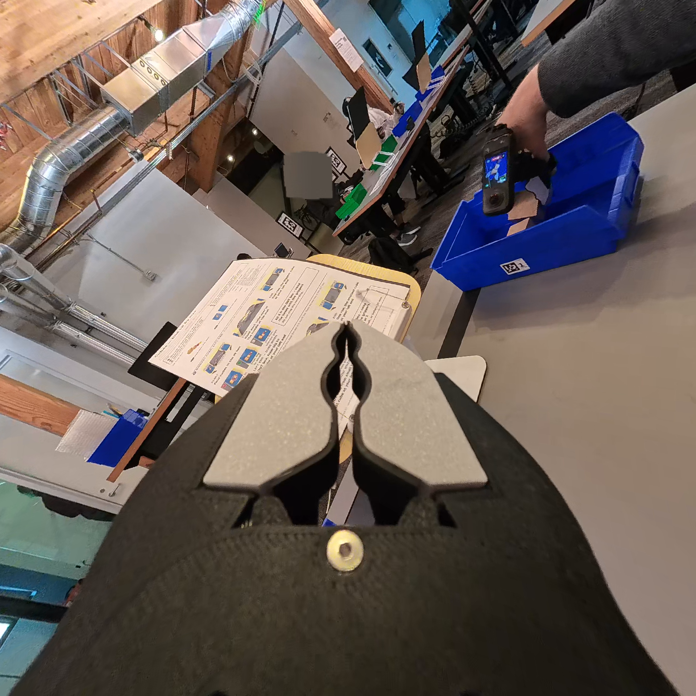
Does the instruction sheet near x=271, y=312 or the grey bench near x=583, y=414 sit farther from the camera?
the instruction sheet
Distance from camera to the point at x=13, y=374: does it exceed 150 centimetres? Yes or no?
yes
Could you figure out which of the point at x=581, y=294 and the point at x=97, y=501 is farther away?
the point at x=97, y=501
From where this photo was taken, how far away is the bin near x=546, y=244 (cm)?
around 46 centimetres
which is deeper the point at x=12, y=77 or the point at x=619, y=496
the point at x=12, y=77
